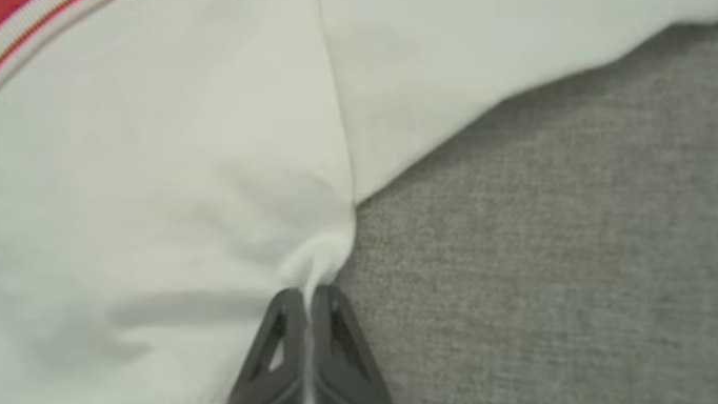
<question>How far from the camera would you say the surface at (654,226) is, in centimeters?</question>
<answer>9 cm</answer>
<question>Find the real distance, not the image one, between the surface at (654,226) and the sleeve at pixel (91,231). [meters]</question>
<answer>0.10 m</answer>
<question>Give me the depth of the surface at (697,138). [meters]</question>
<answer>0.10 m</answer>
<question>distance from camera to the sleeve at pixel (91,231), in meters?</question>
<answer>0.10 m</answer>
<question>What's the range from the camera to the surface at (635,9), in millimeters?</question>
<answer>110 mm</answer>
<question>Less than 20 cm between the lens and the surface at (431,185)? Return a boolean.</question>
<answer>true</answer>
